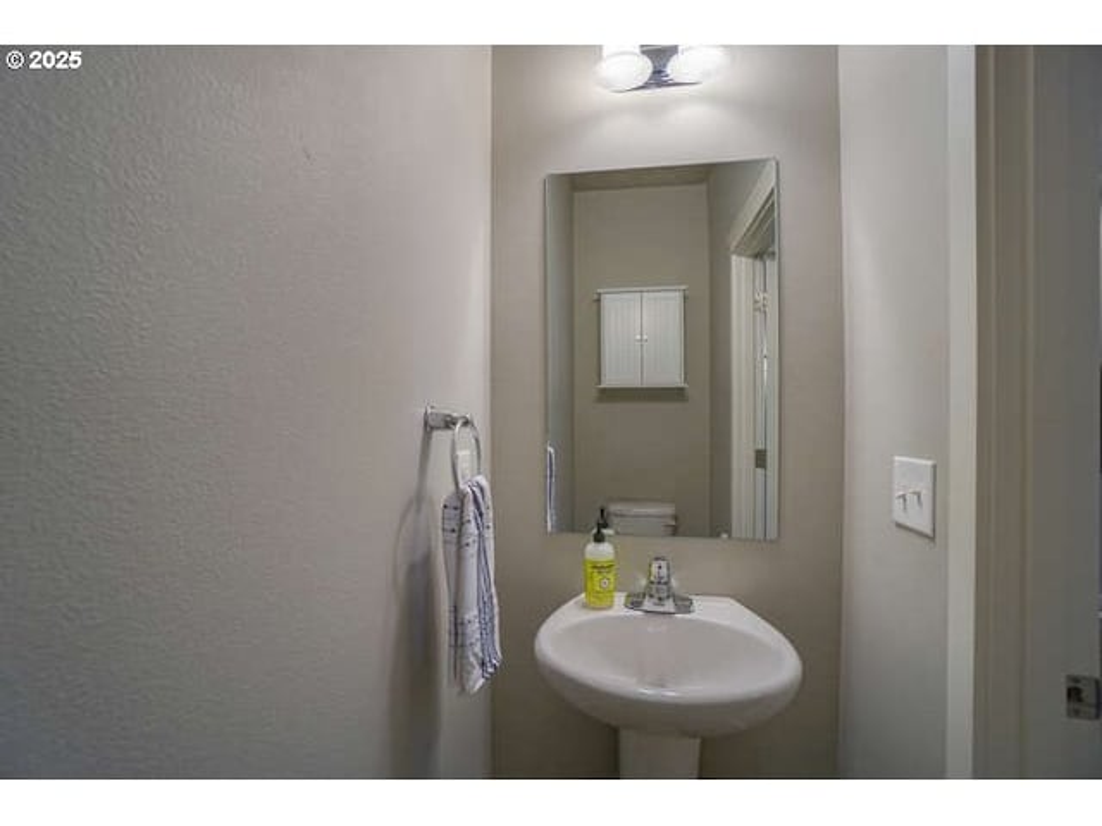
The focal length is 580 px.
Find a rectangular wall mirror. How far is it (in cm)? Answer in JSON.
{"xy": [662, 351], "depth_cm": 124.7}
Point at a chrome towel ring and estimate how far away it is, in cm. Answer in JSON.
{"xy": [455, 429], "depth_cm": 97.0}
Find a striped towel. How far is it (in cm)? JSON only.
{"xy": [472, 584], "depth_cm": 90.1}
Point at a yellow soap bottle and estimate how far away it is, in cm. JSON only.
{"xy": [600, 570], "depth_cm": 115.9}
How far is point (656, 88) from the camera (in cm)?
124.0
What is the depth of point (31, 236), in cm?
47.5
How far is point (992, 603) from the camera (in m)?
0.748
